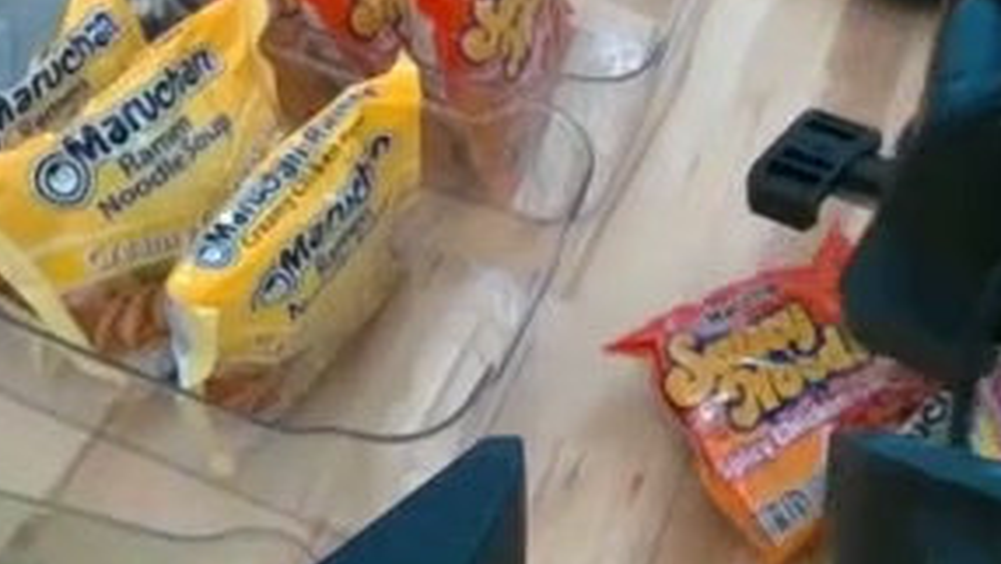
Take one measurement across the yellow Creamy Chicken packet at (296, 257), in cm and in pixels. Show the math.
Real span ≈ 13.5 cm
Edges: (180, 374), (422, 132)
Span in pixels = √((422 - 180)² + (374 - 132)²) = 342 px
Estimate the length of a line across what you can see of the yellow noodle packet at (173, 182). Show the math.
Real span ≈ 12.5 cm
Edges: (10, 283), (275, 120)
Span in pixels = √((275 - 10)² + (283 - 120)²) = 311 px
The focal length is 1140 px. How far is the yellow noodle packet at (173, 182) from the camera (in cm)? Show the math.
Depth = focal length × real span / span in pixels = 1140 × 12.5 / 311 = 45.8 cm
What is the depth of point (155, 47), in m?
0.457
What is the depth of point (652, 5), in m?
0.678
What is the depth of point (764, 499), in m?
0.448
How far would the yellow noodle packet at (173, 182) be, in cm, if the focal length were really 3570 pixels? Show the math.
Depth = focal length × real span / span in pixels = 3570 × 12.5 / 311 = 143.5 cm
